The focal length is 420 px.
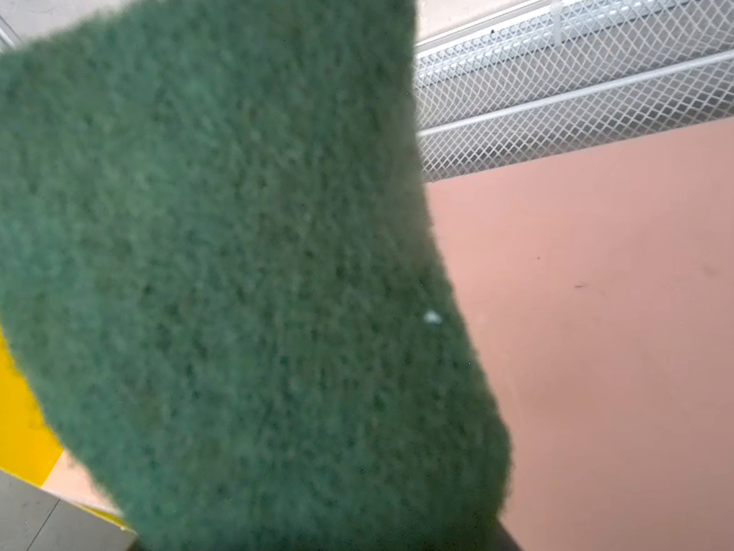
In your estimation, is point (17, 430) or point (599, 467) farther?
point (17, 430)

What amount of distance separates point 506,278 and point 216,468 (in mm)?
162

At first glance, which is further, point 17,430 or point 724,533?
point 17,430

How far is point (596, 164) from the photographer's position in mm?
218

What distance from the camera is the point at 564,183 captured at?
22.0 cm

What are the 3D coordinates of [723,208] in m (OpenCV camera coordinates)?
(0.139, -0.026, 0.178)

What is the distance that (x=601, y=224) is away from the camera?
19.6 cm

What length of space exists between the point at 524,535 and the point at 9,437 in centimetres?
26.0

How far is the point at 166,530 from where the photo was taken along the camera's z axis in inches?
2.42

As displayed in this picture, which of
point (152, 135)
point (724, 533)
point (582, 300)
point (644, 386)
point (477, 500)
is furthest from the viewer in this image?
point (582, 300)

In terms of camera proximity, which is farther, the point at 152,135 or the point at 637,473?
the point at 637,473

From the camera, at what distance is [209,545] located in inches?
2.45

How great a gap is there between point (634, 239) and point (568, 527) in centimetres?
11.1

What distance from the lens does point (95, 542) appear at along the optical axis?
0.609m

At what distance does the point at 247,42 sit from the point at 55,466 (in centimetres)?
29.0

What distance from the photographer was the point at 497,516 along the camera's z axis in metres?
0.073

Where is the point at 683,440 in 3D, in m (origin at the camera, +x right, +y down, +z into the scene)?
(0.093, 0.045, 0.138)

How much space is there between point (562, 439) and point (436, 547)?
98 mm

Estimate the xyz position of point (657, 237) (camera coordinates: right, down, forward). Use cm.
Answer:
(11.7, -1.5, 18.2)

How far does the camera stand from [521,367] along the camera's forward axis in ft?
0.557

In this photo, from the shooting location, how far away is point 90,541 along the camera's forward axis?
23.71 inches

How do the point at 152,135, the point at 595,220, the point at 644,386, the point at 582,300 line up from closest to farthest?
the point at 152,135
the point at 644,386
the point at 582,300
the point at 595,220

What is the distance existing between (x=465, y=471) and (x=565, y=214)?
0.552ft
